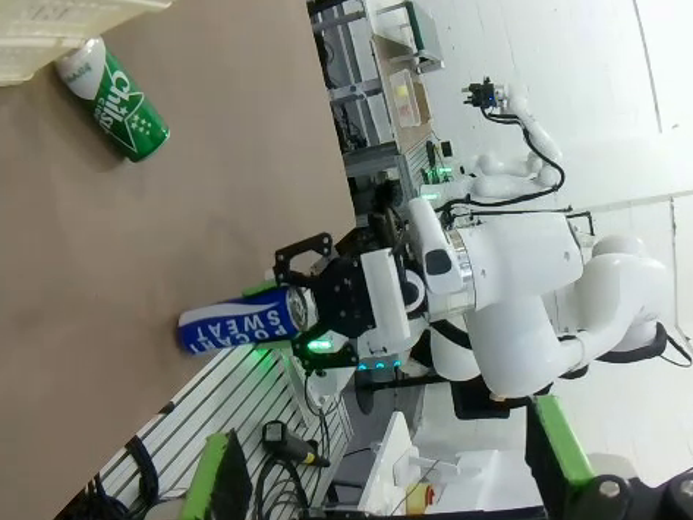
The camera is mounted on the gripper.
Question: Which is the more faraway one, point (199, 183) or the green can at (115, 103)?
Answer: Point (199, 183).

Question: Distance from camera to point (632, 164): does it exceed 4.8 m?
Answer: No.

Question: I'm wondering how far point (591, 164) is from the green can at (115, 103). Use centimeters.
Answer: About 368.8 cm.

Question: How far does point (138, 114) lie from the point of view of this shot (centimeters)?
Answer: About 50.2 cm.

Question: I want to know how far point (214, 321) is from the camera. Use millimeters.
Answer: About 567 mm.

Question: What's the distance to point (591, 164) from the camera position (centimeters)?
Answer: About 353.2 cm.

